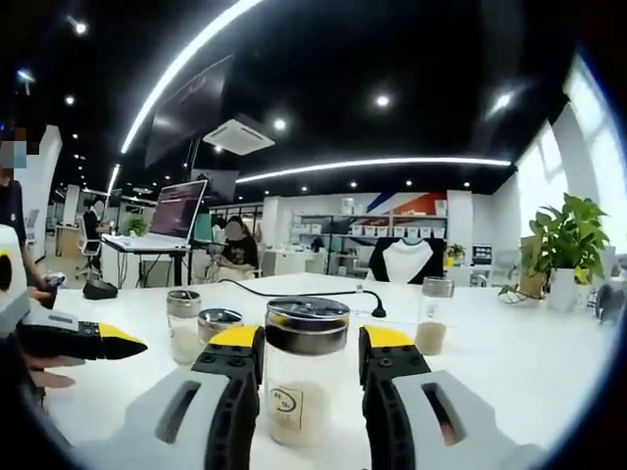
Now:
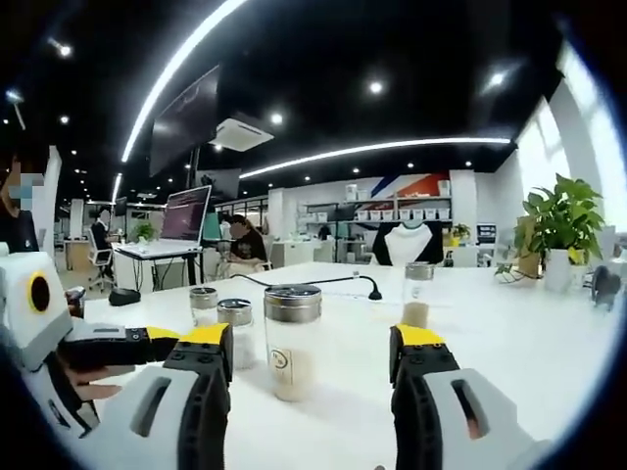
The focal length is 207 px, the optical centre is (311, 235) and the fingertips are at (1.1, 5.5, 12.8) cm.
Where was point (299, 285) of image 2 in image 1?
[306, 298]
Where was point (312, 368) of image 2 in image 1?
[326, 410]
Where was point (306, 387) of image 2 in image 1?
[315, 431]
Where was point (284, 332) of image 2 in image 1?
[293, 362]
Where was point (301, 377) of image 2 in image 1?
[311, 421]
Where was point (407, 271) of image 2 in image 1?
[424, 287]
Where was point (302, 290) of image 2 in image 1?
[321, 307]
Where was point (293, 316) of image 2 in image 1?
[309, 345]
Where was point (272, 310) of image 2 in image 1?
[278, 333]
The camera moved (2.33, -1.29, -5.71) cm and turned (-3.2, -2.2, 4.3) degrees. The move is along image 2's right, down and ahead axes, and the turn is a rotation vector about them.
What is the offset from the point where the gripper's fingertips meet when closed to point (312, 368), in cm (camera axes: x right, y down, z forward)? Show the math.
Same point in image 1: (326, 410)
Lens distortion: too large to triangulate
Depth ≈ 17.0 cm
Right of the camera ≈ 0.1 cm
Down from the camera ≈ 12.9 cm
From the fingertips = (right, down, depth) - fingertips = (0.1, 12.9, 17.0) - (1.1, 5.5, 12.8) = (-1.0, 7.4, 4.2) cm
Is that point where the fingertips would close? no
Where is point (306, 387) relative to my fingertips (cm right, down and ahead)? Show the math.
Same point in image 1: (315, 431)
Lens distortion: too large to triangulate
Depth ≈ 16.7 cm
Right of the camera ≈ -0.5 cm
Down from the camera ≈ 15.3 cm
From the fingertips = (right, down, depth) - fingertips = (-0.5, 15.3, 16.7) - (1.1, 5.5, 12.8) = (-1.6, 9.8, 3.9) cm
Is that point where the fingertips would close? no
